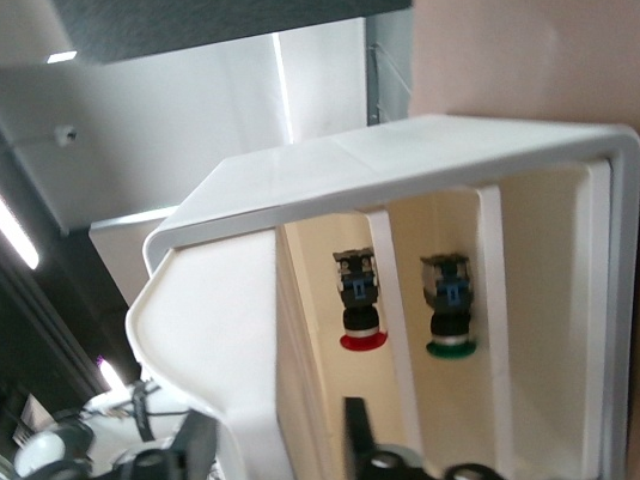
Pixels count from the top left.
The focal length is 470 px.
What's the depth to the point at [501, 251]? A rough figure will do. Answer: 0.29 metres.
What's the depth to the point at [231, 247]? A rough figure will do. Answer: 0.26 metres.
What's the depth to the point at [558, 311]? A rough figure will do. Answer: 0.35 metres.
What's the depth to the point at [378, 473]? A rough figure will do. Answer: 0.11 metres.
